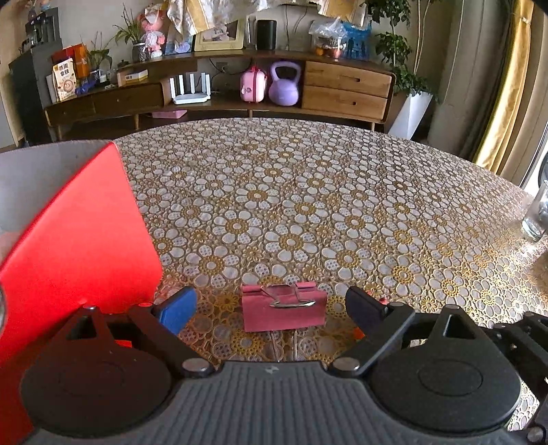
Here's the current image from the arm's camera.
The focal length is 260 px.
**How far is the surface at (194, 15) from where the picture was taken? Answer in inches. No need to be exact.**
44 in

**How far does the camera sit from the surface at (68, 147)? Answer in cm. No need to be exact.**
11 cm

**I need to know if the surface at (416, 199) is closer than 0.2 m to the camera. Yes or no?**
No

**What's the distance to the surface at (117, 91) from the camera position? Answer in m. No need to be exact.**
1.27 m

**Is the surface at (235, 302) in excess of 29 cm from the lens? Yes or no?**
No

